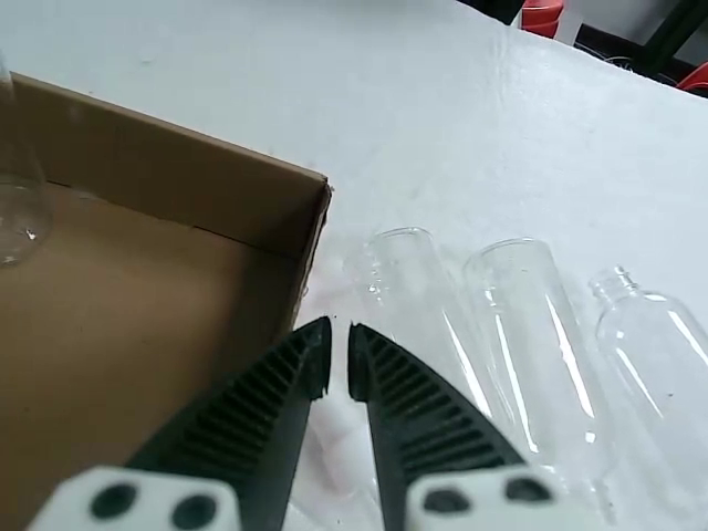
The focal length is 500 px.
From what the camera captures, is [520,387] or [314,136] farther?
[314,136]

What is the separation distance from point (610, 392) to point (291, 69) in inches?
9.92

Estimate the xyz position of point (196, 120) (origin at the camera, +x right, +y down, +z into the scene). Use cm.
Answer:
(-8.8, -7.6, 26.2)

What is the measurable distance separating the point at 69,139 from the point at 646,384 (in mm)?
278

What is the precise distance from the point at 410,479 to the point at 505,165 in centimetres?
26.5

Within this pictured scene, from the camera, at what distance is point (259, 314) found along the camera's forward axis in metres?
0.209

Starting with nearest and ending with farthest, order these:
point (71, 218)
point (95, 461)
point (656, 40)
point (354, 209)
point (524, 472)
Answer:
point (524, 472)
point (95, 461)
point (71, 218)
point (354, 209)
point (656, 40)

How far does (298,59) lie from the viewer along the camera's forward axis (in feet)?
1.035

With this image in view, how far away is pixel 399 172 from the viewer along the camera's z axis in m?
0.283

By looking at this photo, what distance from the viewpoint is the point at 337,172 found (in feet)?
0.883

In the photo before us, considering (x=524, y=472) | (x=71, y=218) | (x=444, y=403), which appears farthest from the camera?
(x=71, y=218)

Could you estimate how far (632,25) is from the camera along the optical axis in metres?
2.005

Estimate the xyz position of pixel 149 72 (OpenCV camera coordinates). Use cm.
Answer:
(-11.6, -10.5, 27.2)

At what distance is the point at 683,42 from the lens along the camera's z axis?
6.230 feet

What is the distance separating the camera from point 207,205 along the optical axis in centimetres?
20.8

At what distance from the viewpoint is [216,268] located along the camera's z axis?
8.51 inches

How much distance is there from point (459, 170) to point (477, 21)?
0.183 metres

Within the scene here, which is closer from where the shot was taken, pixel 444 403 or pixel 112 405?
pixel 444 403

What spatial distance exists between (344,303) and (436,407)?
0.125 m

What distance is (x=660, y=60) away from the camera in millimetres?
1953

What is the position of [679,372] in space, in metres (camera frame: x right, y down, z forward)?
(0.161, 0.054, 0.254)

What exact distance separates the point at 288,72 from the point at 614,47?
2136 mm

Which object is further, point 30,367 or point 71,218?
point 71,218
